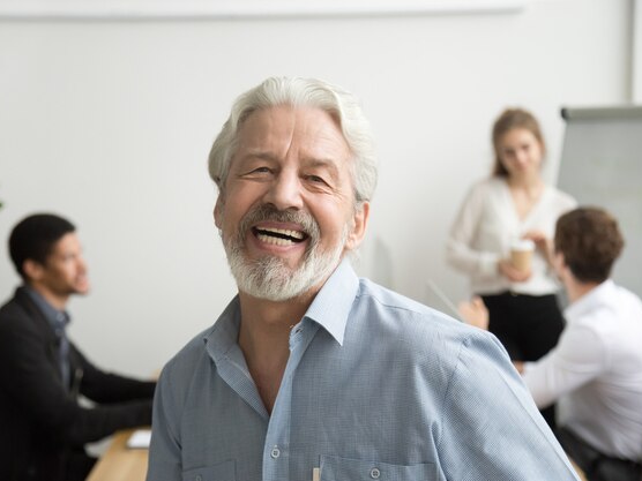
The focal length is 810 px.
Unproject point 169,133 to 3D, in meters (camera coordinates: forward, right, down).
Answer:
(3.67, -0.69, -0.49)

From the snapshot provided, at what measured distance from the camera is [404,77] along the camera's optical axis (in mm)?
3628

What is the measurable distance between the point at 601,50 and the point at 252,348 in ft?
9.98

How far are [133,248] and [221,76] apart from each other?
892 millimetres

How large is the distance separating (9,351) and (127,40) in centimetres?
196

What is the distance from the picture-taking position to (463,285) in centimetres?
372

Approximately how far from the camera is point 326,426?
1039 millimetres

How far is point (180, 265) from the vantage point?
12.0 feet

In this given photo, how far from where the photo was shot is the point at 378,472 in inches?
39.7

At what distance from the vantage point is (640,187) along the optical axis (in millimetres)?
3197

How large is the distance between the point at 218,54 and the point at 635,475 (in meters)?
2.45

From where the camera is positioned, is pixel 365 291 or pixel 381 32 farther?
pixel 381 32

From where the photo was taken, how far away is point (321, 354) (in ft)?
3.53

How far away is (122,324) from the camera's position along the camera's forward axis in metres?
3.77

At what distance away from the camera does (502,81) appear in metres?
3.68

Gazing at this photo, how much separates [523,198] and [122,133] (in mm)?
1815

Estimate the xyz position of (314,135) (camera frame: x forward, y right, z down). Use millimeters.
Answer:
(1088, -9, -142)

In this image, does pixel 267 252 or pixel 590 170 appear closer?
pixel 267 252

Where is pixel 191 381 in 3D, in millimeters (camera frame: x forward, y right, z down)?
(1183, -191, 207)

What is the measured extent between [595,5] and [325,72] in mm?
1266

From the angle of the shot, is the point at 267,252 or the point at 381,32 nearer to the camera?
the point at 267,252
